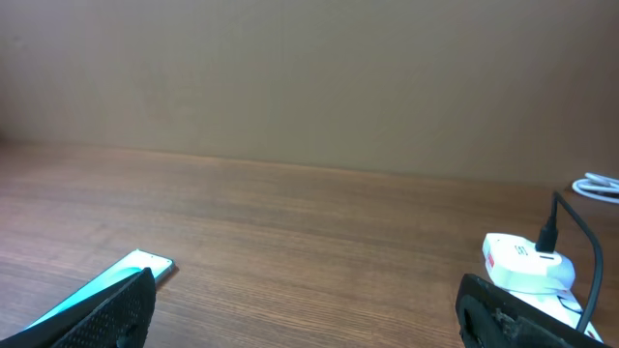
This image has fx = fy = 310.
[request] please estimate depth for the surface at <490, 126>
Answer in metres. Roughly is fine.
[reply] 0.54 m
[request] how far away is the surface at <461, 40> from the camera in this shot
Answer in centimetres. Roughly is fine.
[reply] 50 cm
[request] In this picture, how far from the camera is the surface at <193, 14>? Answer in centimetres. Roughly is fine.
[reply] 59 cm
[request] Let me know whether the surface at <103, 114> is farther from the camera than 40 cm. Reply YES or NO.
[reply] YES
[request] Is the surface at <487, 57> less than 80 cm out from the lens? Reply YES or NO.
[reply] YES
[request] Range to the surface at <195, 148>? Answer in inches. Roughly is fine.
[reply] 28 in
